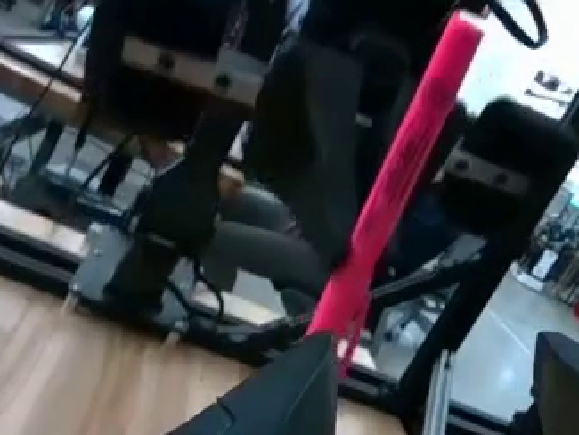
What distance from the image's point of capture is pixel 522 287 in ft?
16.101

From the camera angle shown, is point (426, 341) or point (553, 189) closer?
point (553, 189)

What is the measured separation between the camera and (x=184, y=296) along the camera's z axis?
68.9 centimetres

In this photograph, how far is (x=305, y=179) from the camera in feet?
0.640

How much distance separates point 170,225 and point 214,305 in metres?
0.161

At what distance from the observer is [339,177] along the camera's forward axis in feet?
0.605

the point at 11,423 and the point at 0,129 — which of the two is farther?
the point at 0,129

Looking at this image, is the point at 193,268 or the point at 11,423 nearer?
the point at 11,423

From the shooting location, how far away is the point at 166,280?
0.659 meters

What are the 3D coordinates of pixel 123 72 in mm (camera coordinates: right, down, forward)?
(-56, -50, 218)

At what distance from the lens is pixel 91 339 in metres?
0.596

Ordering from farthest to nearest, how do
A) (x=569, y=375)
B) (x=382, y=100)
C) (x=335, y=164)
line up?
(x=382, y=100), (x=335, y=164), (x=569, y=375)

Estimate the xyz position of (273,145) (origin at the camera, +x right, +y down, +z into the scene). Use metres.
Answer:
(-0.005, -0.026, 0.216)

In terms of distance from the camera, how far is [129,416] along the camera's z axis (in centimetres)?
51.0

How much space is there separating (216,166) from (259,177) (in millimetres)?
387

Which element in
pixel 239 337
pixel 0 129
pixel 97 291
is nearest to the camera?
pixel 97 291

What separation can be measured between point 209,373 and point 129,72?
468 millimetres

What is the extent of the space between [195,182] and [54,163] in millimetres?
2410

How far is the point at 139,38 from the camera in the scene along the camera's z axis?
0.212 meters

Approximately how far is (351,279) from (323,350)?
7.0 cm

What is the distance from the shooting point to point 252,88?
224 mm

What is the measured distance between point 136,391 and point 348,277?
437mm

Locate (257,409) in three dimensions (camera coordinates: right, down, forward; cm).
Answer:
(-0.4, 2.4, 7.3)
